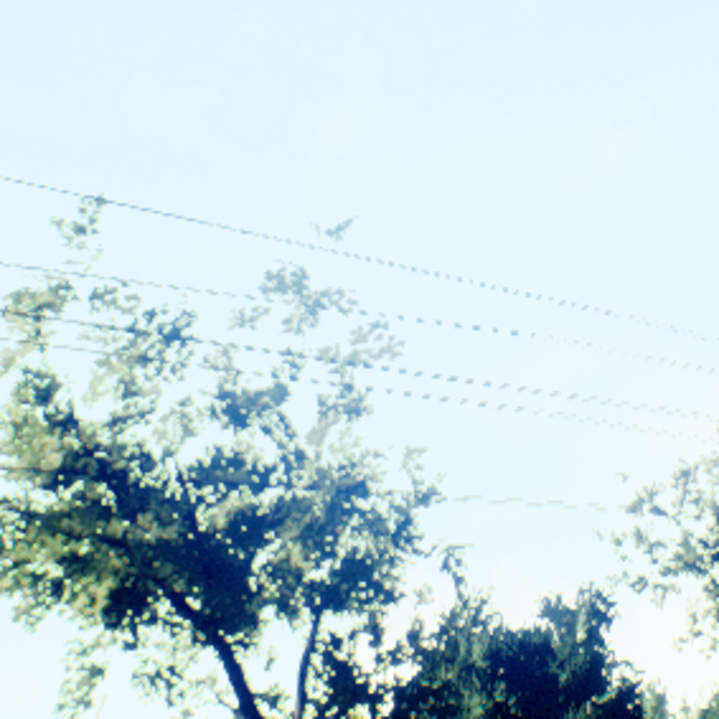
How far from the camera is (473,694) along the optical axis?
2455 inches

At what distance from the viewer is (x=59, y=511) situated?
26611mm

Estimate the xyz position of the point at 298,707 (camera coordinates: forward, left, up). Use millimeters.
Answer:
(26945, 1320, -9700)

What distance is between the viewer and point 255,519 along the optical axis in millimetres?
26069

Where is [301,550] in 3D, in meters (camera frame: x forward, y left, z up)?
(31.11, 1.60, -6.22)

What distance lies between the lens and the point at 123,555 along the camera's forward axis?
27157mm

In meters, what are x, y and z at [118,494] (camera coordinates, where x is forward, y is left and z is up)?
(26.33, 6.46, -3.44)

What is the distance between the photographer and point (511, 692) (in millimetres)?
60323

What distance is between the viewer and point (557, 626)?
6622 cm

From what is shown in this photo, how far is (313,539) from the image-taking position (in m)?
29.3

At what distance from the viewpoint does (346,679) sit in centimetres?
2606

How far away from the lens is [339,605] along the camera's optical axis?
30.2 m
